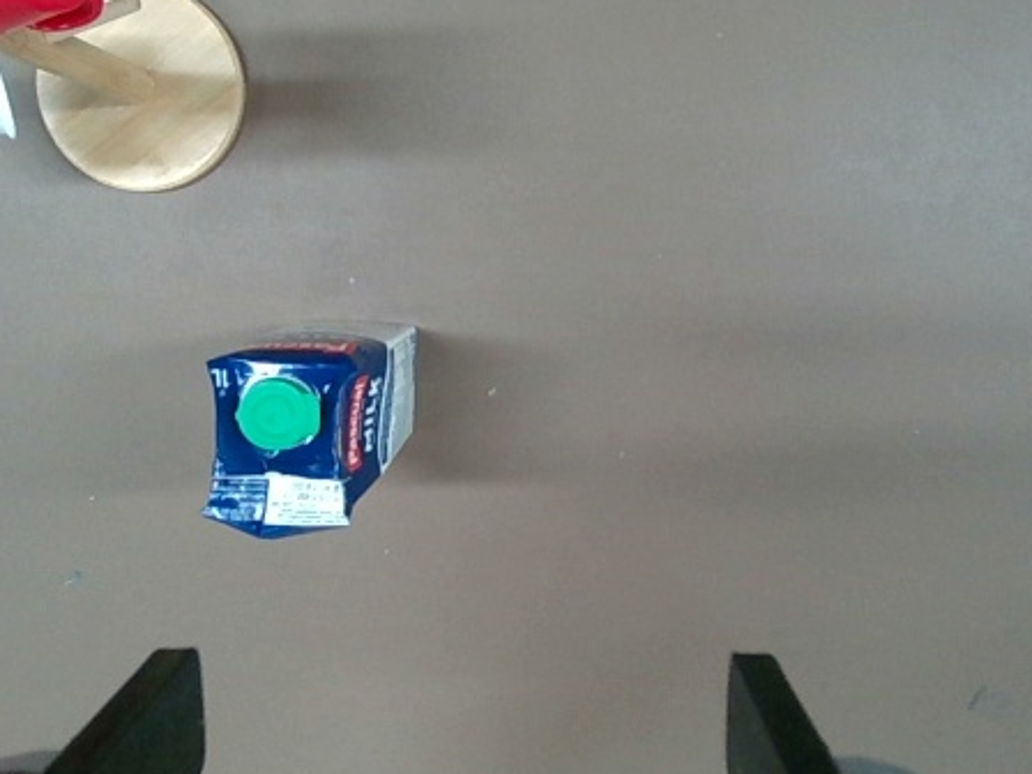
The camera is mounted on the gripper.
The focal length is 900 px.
How far is the green cap from where the picture was taken? Reply in plain English.
Answer: That's 38.3 centimetres.
i wonder if the green cap is wider than 5 centimetres
(yes/no)
Answer: no
